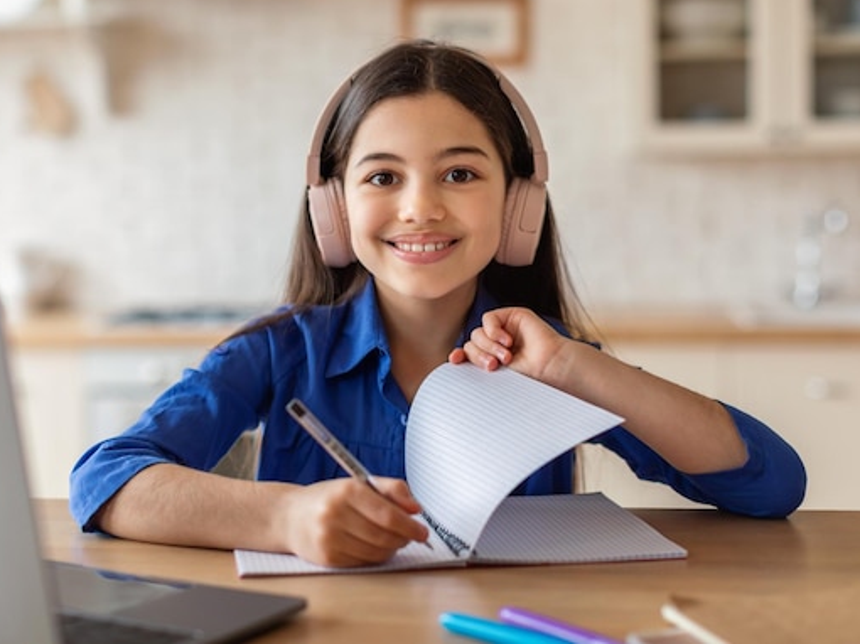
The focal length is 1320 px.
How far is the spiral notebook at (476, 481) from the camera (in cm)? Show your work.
Edge pixels: (236, 572), (687, 551)
Real size: about 39.5 cm
Size in the image = sqrt((687 - 236)^2 + (572 - 551)^2) = 451 px
Depth = focal length * real size / size in the image = 1320 * 39.5 / 451 = 115.6 cm
